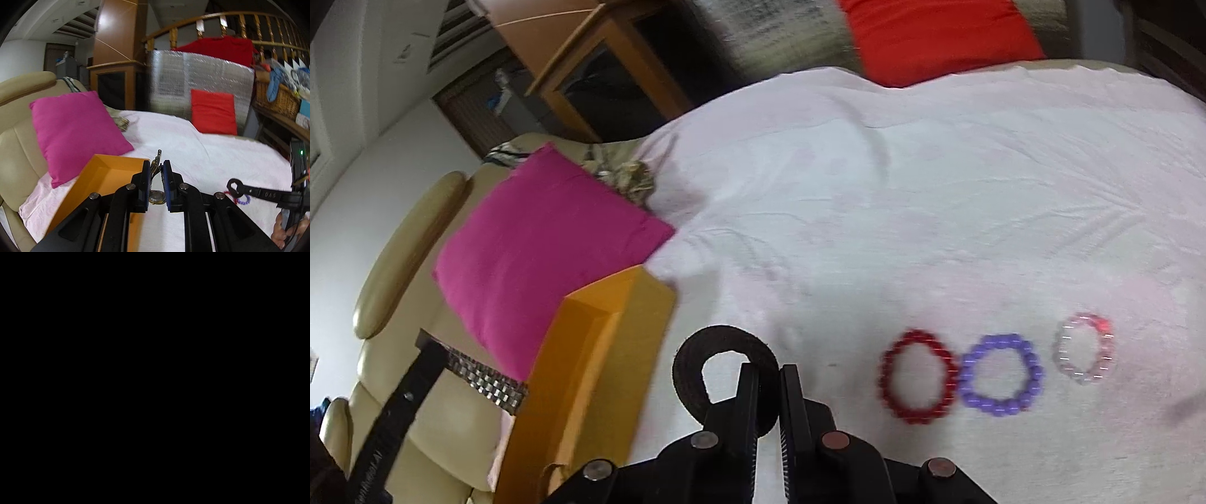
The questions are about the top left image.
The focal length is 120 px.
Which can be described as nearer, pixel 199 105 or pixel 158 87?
pixel 199 105

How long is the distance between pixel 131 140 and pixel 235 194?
539 millimetres

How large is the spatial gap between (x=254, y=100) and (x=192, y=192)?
1.21 metres

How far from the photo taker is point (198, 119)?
84.8 centimetres

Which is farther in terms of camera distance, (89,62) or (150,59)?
(89,62)

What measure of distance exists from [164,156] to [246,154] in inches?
17.81

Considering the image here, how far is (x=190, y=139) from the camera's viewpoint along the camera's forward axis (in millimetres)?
590

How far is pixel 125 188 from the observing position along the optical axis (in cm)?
7.7

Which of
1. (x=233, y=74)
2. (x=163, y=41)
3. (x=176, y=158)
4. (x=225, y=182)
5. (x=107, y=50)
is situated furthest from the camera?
(x=163, y=41)

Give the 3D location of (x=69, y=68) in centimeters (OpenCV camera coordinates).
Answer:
(-281.3, -213.7, 271.8)

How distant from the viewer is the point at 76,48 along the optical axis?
3133 mm

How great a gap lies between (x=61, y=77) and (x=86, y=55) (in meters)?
2.02

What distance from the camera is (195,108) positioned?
89.9 cm

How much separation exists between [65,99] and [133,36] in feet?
2.28

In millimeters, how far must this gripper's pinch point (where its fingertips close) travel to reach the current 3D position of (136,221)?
209

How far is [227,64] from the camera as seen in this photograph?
77.3cm

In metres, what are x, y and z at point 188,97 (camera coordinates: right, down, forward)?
(0.297, -0.315, 1.001)

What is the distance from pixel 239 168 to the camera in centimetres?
39.2

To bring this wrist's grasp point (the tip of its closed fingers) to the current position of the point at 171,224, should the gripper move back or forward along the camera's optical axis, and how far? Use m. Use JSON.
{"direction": "forward", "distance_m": 0.092}

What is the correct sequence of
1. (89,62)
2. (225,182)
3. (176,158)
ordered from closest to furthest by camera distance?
(225,182) → (176,158) → (89,62)

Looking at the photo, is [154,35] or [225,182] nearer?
[225,182]

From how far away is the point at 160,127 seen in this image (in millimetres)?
648

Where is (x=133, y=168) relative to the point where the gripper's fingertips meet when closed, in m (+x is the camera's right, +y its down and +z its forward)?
(-0.073, 0.085, 0.256)

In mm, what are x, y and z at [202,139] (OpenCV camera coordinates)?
(267, 36, 632)

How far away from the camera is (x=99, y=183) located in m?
0.33

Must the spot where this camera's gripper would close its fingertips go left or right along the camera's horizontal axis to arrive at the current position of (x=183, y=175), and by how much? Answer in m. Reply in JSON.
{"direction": "right", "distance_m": 0.096}

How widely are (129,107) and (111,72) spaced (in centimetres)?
32.3
